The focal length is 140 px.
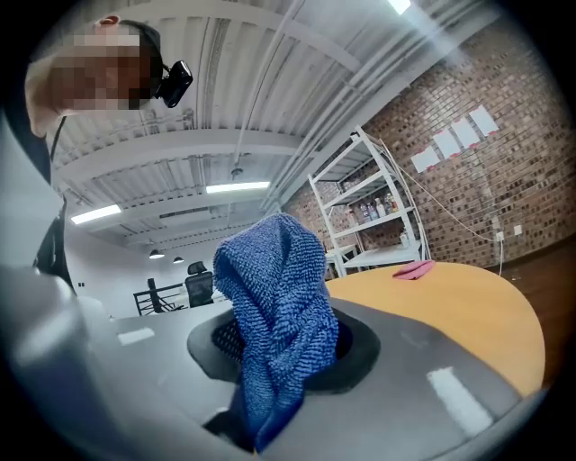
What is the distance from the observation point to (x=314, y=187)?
193.1 centimetres

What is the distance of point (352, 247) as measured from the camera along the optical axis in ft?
7.01

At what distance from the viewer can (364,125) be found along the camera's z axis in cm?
156.5

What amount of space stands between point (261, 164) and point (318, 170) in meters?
1.25

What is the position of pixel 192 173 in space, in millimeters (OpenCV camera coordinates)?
(-1900, -1077, 2274)

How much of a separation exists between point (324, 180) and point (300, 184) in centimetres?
120.9

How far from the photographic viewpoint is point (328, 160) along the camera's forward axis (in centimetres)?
234.9

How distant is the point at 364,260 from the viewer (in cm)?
149.0

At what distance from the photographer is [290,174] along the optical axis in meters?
2.89

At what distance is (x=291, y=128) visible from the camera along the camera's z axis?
2105 millimetres

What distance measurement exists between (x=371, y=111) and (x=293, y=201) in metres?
2.54

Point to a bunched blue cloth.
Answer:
(275,306)

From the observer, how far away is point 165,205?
8.467 feet

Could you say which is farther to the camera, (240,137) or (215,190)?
(215,190)

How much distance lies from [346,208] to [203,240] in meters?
4.91

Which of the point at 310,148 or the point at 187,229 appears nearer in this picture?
the point at 310,148

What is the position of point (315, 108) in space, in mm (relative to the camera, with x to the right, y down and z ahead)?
(456, -1944, 1776)

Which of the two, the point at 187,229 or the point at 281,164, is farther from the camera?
the point at 187,229
